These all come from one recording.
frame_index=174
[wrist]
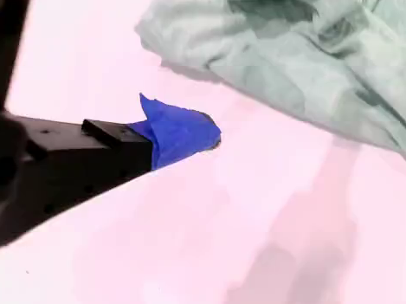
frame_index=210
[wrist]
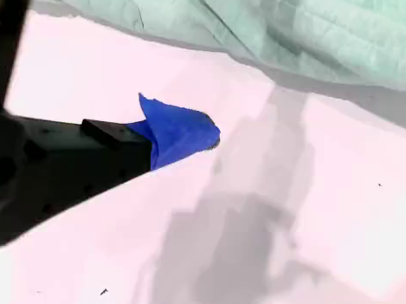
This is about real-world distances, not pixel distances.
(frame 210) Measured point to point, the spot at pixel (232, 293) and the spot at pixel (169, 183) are 2 inches apart.
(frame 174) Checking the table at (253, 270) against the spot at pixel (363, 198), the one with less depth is the spot at pixel (363, 198).
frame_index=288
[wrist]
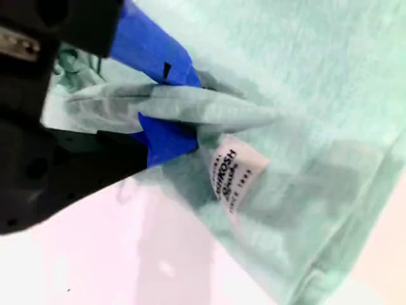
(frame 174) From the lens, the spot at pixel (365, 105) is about 5 inches away.
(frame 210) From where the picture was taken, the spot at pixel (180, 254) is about 6 inches away.
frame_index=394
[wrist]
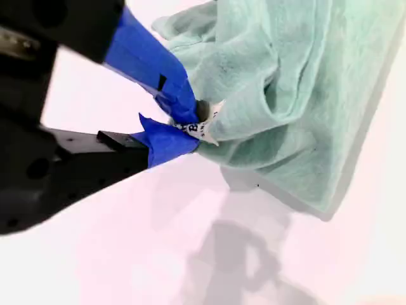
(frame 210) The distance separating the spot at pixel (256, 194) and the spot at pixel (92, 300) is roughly 4 inches.
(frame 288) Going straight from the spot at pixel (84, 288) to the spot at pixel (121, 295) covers 2 inches.
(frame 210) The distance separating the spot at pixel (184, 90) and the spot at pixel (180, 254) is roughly 3 inches.
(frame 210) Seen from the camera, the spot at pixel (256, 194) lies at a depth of 5 inches.
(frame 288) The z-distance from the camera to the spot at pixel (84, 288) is 8 inches.
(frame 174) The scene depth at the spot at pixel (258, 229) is 7 inches.
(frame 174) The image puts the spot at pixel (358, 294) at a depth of 5 inches.
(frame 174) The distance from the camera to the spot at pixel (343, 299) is 5 inches.
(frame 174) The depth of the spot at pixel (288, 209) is 6 inches.
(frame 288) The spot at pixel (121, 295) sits 7 inches from the camera.
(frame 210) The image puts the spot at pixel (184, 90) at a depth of 7 inches.
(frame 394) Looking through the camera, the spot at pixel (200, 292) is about 6 inches away.
